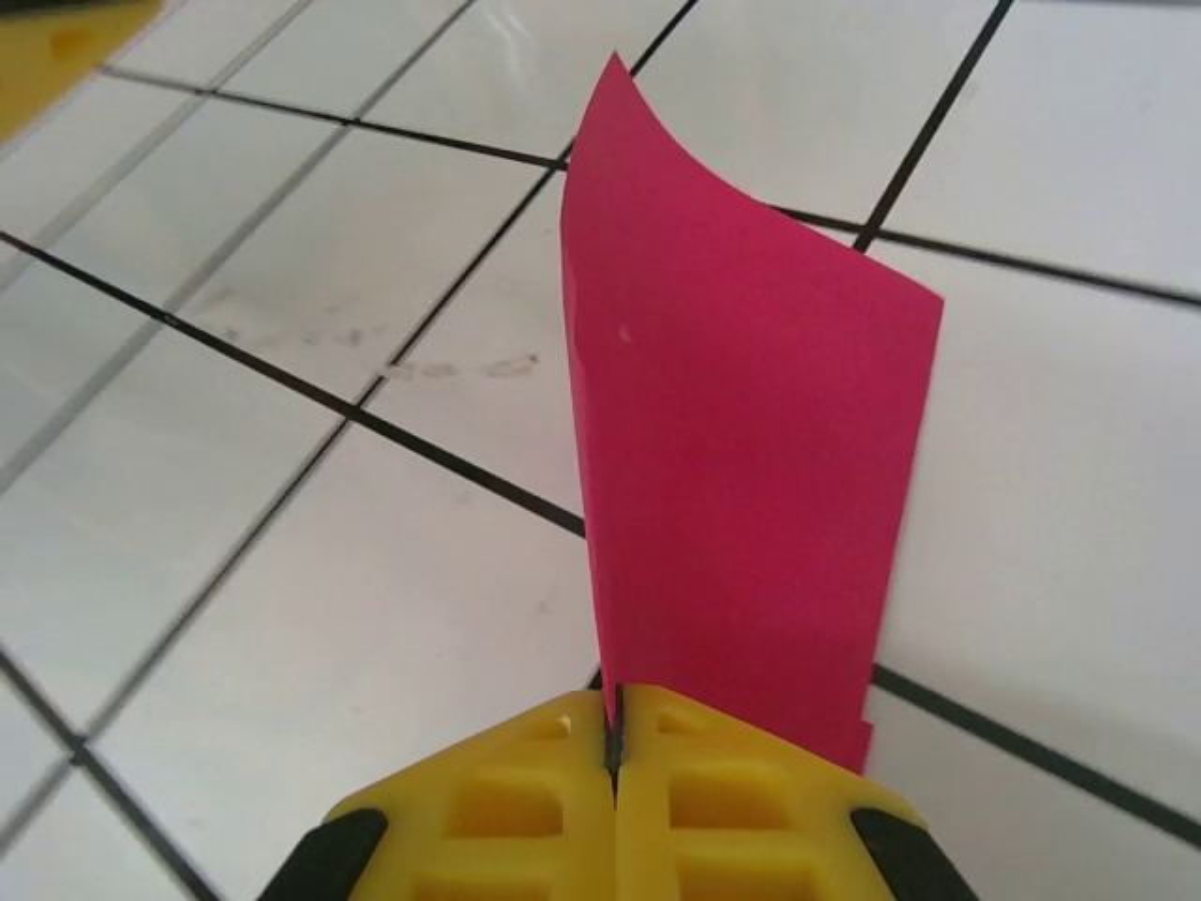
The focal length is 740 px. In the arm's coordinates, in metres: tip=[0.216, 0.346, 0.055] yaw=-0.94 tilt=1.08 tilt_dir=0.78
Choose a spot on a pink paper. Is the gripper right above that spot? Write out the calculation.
Pink paper: pixel (753, 357)
Going straight down, the gripper lands at: (687, 794)
Error right in the image ~ 0.024 m
Error up in the image ~ 0.089 m
Image right, in the arm's axes = (cos(yaw), sin(yaw)) = (cos(-0.94), sin(-0.94)) = (0.590, -0.808)
Image up, in the arm's axes = (-sin(yaw), cos(yaw)) = (0.808, 0.590)
Move = error right * image right + error up * image up = 0.024 * (0.590, -0.808) + 0.089 * (0.808, 0.590) = (0.086, 0.033) m
Target = tip + move = (0.216, 0.346) + (0.086, 0.033) = (0.302, 0.379) m
Distance to move = sqrt(0.086**2 + 0.033**2) = 0.092 m
Lined up (within 0.02 m)? 0.092 >= 0.02, so no
